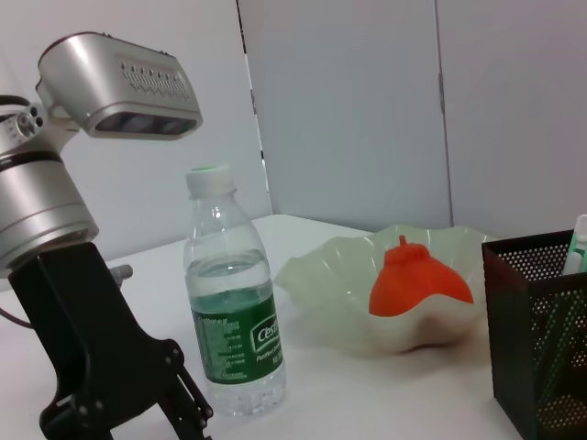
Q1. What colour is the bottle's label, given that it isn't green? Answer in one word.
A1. Green

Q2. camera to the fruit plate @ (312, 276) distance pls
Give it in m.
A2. 0.560 meters

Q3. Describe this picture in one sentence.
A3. A robot arm with a silver camera and a black gripper is over a white table that holds a water bottle, a pale wavy-edged bowl with an orange-red object in it, and a black mesh holder.

